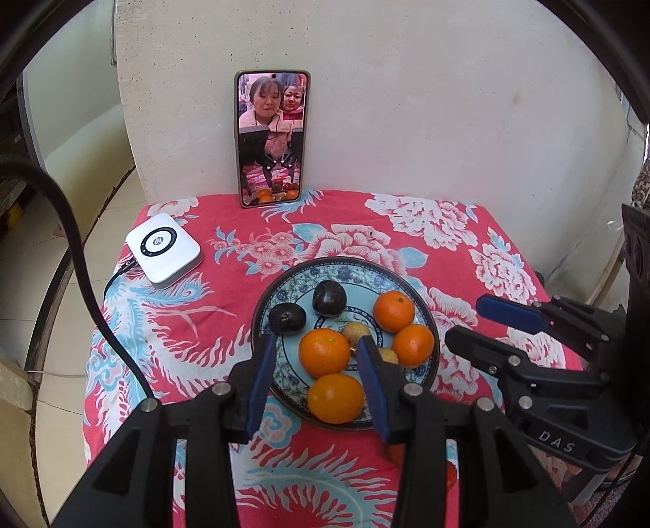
1. How far is the phone at pixel (271, 138) located from the blue-patterned plate at pixel (432, 368)?
Options: 265 millimetres | 77 millimetres | 142 millimetres
265 millimetres
2. How far is the spot at pixel (399, 96) located from the spot at pixel (413, 419)?
Options: 1040 millimetres | 569 millimetres | 311 millimetres | 1903 millimetres
311 millimetres
3. How far is the spot at pixel (322, 86) located from the spot at pixel (291, 390)?
Options: 286 millimetres | 167 millimetres
286 millimetres
